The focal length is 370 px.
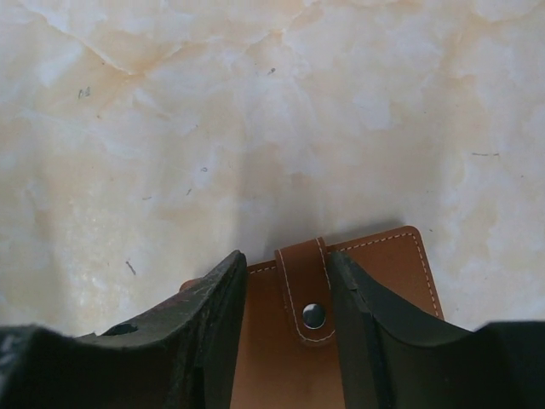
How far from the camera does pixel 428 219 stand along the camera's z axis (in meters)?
0.162

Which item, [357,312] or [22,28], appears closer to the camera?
[357,312]

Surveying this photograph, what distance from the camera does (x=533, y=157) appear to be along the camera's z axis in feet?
0.522

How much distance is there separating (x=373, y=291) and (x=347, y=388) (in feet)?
0.100

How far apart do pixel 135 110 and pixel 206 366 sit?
0.429 feet

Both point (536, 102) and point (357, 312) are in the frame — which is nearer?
point (357, 312)

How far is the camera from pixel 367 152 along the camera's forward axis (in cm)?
16.5

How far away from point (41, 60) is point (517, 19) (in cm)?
22.0

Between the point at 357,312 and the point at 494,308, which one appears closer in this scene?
the point at 357,312

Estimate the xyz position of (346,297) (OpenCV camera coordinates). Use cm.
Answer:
(2.1, 2.6, 10.1)

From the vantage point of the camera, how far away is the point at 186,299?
9.5 cm

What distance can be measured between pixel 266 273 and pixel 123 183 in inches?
3.09

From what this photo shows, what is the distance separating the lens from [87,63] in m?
0.175

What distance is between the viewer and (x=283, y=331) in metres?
0.147

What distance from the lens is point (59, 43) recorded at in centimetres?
17.6

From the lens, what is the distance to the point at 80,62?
0.175m

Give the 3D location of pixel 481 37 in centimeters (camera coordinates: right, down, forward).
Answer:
(9.6, -7.7, 16.2)

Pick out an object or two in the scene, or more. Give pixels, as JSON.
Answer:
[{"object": "card holder", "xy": [385, 277]}]
